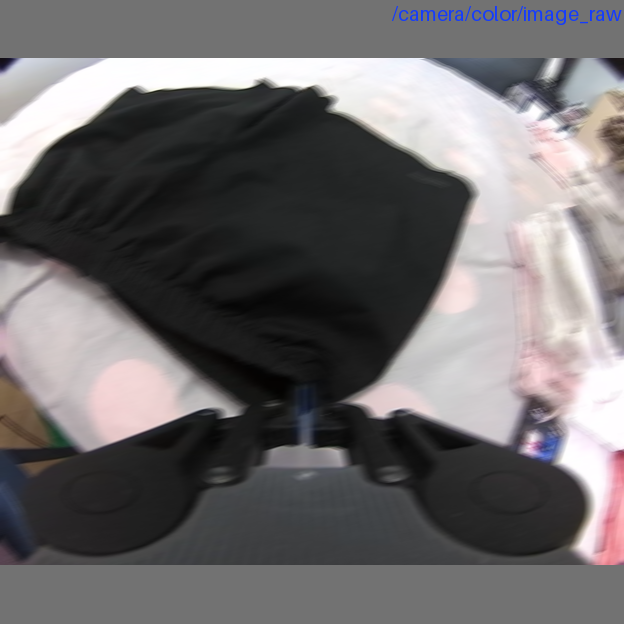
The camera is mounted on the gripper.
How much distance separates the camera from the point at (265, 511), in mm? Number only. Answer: 47
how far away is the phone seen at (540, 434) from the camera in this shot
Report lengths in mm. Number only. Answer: 197
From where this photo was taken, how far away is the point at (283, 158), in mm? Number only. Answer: 269
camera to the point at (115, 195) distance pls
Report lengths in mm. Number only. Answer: 193
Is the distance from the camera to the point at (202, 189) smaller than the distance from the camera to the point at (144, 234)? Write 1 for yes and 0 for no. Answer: 0
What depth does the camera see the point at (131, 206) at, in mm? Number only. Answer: 196
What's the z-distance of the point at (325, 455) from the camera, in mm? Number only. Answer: 159
